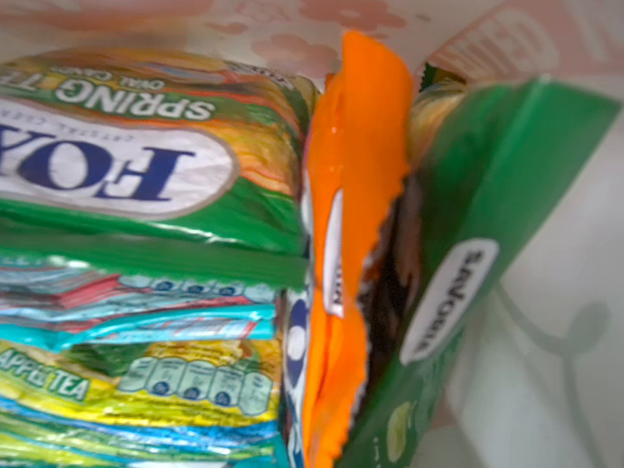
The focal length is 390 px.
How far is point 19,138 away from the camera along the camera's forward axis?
0.346 feet

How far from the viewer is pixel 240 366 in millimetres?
116

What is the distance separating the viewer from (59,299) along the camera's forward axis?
10.5cm

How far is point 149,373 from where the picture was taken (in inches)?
4.50

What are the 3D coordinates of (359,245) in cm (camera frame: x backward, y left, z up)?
(-7.1, -0.9, -0.2)

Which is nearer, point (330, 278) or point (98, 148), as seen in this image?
point (330, 278)

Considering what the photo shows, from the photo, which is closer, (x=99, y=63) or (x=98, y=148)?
(x=98, y=148)

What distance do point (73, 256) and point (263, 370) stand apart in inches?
2.29

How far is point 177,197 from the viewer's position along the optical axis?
101 millimetres

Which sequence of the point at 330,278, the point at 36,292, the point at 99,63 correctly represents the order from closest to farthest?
1. the point at 330,278
2. the point at 36,292
3. the point at 99,63

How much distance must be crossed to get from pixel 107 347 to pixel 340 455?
3.03 inches

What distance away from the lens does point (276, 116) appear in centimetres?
12.5

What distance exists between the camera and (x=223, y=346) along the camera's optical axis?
0.382 ft

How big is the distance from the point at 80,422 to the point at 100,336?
28 millimetres

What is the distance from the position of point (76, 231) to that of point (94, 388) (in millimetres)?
48

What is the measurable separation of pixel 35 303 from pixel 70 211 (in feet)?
0.090

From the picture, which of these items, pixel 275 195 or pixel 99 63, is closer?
pixel 275 195

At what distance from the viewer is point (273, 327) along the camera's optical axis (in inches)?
4.68

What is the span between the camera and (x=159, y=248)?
0.313 ft

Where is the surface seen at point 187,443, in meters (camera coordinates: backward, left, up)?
(-0.112, 0.037, -0.059)

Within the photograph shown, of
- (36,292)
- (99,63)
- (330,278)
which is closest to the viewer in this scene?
(330,278)

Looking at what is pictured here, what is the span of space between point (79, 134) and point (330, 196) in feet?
0.240

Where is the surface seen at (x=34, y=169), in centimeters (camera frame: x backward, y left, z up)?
(-10.1, 7.0, 1.5)
